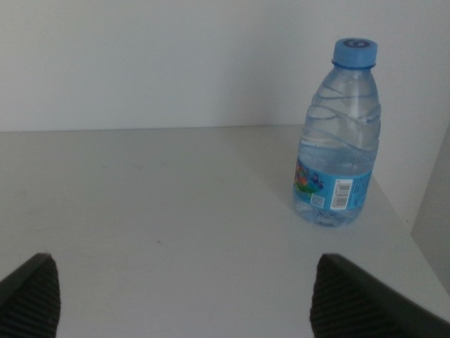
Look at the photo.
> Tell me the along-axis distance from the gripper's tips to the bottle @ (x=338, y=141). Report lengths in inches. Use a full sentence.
The approach depth from the fingertips to the bottle @ (x=338, y=141) is about 9.5 in.
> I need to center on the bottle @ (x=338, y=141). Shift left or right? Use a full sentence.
The bottle @ (x=338, y=141) lies to the gripper's right.
